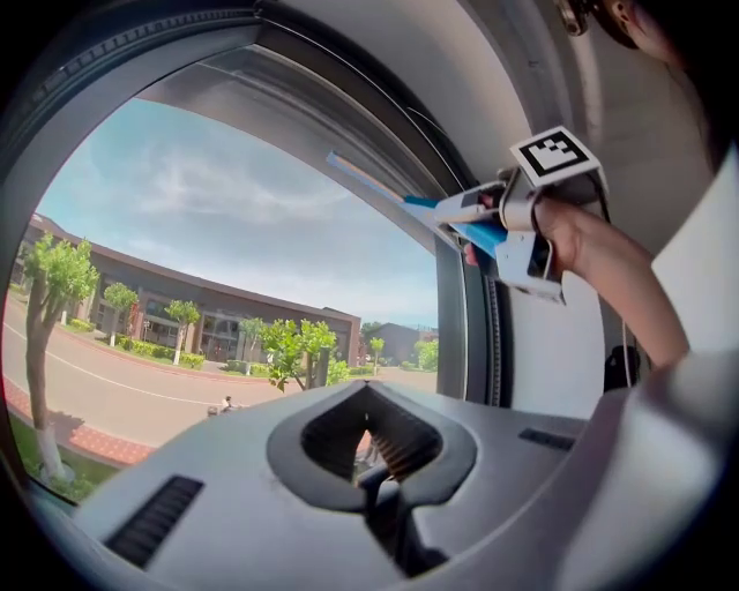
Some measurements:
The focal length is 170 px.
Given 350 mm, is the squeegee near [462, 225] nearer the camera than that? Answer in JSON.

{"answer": true}

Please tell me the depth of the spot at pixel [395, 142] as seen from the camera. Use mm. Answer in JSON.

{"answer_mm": 415}

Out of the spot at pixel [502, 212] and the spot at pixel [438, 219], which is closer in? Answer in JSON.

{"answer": "spot at pixel [502, 212]"}

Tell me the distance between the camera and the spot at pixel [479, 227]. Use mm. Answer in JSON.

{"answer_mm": 185}

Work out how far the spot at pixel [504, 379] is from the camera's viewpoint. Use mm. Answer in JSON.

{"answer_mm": 358}

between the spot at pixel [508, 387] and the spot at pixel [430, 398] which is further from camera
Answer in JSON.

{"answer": "spot at pixel [508, 387]"}

